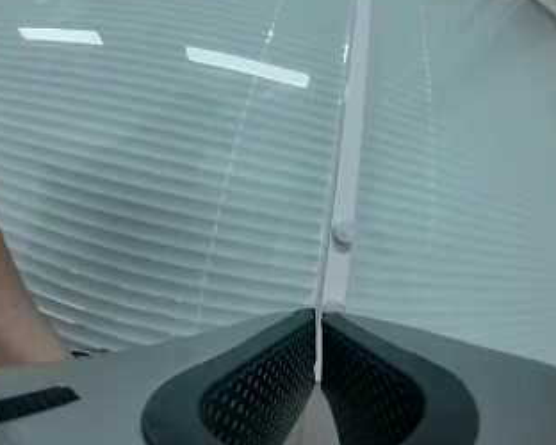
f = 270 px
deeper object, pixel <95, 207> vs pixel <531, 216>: pixel <531, 216>
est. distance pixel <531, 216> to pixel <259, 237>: 0.564 m
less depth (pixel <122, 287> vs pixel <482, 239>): pixel <122, 287>
